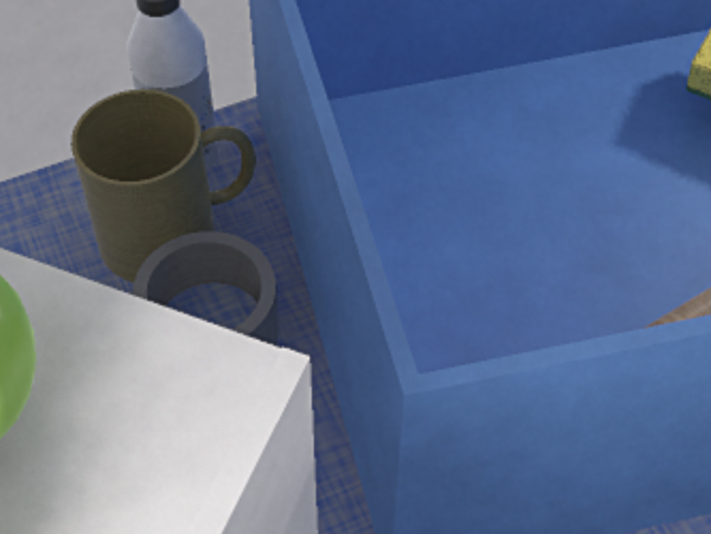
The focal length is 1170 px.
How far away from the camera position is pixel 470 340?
2.614 ft

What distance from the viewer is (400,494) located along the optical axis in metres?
0.603

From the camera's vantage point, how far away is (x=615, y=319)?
2.651 ft

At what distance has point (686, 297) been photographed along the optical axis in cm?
81.9

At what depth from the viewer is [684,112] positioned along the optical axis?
3.024 feet

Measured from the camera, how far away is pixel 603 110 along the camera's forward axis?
0.923 m

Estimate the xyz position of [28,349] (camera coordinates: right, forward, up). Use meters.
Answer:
(-0.113, 0.399, -0.028)

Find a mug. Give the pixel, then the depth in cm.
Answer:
(146, 150), 83.2 cm

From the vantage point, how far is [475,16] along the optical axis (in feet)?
2.940

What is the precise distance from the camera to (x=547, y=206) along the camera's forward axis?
2.841 feet
